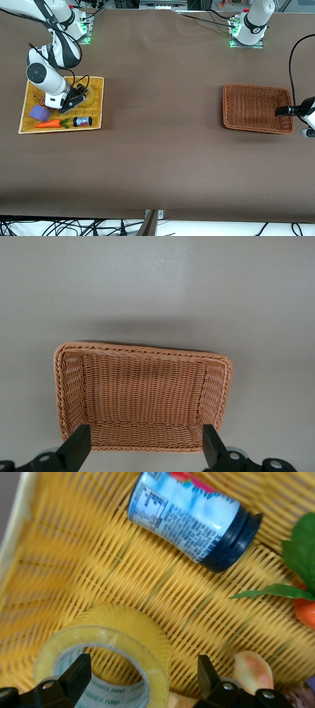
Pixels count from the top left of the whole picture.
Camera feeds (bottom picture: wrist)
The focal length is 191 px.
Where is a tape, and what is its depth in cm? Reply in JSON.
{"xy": [106, 657], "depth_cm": 20.2}
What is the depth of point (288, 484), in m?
0.11
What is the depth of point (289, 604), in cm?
16.9
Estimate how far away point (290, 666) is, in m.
0.18
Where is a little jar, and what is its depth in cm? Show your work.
Pixel: (194, 524)
Edges: (135, 484), (246, 549)
Apparent span = sqrt((246 - 135)^2 + (549 - 484)^2) = 129 px
Real span: about 8.0 cm
Depth = focal length * real span / apparent span = 191 * 8.0 / 129 = 11.8 cm
